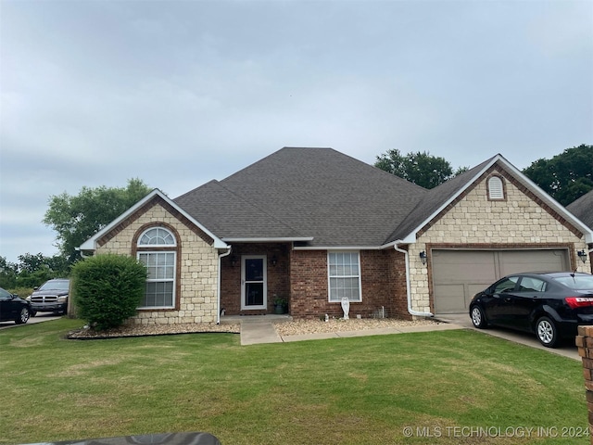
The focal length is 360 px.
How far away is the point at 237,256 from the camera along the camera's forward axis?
14.3 meters

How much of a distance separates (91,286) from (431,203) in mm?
12074

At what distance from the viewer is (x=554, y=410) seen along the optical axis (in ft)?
14.8

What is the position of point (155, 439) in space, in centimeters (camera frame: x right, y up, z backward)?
(-70, -108, -180)

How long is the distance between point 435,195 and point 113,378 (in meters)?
13.2

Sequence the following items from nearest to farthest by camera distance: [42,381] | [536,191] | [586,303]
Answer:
[42,381], [586,303], [536,191]

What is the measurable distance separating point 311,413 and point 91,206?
48240 millimetres

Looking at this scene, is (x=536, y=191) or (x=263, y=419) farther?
(x=536, y=191)

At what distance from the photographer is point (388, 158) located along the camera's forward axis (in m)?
41.2

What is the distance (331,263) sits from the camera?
45.4 ft

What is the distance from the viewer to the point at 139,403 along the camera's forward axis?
16.1 feet

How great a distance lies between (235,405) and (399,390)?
2.30 m

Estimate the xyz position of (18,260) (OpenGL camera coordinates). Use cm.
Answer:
(-3686, -497, -4803)

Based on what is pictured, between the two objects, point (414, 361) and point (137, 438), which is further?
point (414, 361)

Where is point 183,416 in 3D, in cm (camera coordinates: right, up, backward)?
(-137, -236, -441)

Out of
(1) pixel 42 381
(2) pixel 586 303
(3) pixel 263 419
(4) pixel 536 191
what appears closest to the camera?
(3) pixel 263 419

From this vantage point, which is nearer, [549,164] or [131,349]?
[131,349]

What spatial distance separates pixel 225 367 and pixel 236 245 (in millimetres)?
7893

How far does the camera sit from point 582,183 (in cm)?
3562

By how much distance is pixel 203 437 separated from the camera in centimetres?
185

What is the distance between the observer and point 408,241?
1217 cm

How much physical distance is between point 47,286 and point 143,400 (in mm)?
18443

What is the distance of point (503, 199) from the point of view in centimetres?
1312
